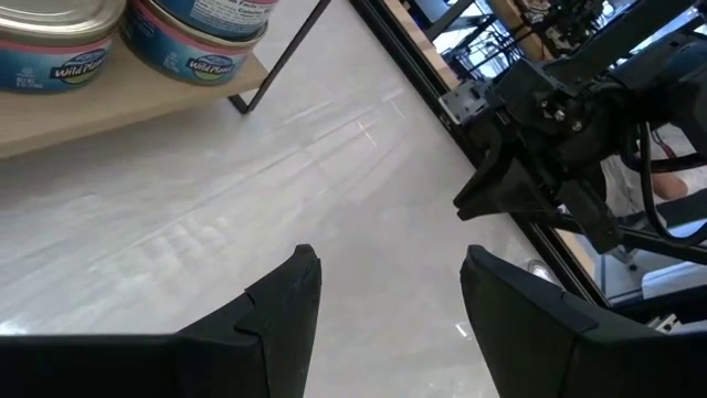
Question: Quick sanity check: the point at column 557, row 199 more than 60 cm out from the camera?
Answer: no

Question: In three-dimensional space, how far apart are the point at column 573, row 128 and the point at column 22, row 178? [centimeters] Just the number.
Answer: 35.0

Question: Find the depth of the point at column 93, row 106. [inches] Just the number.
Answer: 7.5

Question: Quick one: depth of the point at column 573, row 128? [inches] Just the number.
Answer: 10.0

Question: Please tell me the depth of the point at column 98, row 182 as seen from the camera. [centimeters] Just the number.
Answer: 22.3

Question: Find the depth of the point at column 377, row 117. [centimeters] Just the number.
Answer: 46.1

